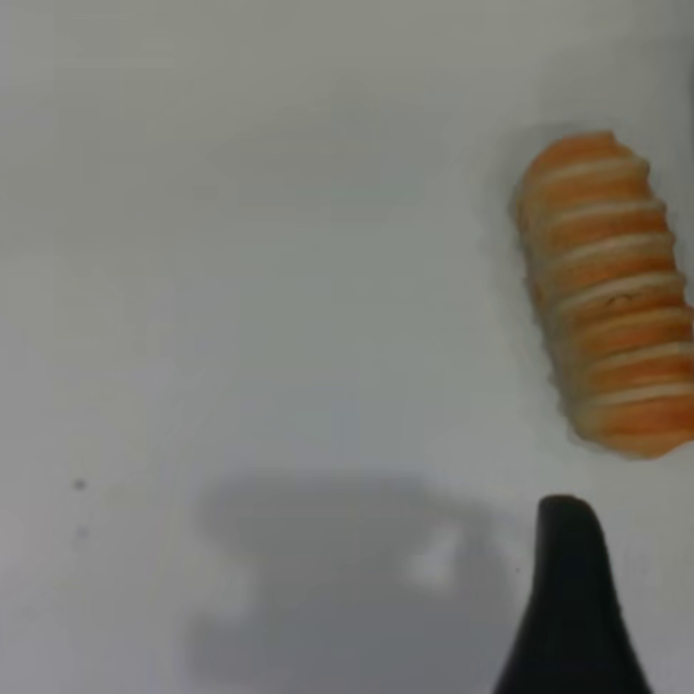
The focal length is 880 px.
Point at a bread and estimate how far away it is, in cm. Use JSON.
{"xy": [612, 292], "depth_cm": 34.2}
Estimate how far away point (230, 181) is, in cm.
38.6
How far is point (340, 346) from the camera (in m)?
0.37
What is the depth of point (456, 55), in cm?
40.9
